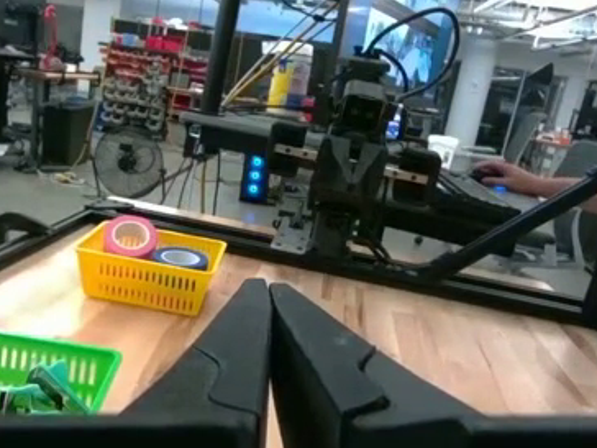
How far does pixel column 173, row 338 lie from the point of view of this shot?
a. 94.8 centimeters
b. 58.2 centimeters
b.
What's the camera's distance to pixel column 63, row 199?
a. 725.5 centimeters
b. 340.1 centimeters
b.
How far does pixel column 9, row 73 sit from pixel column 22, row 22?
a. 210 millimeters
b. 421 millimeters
b.
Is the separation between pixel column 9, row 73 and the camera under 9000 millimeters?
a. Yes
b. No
a.
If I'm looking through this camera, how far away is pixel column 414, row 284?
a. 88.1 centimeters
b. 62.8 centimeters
a.
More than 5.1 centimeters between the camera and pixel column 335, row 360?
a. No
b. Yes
b.
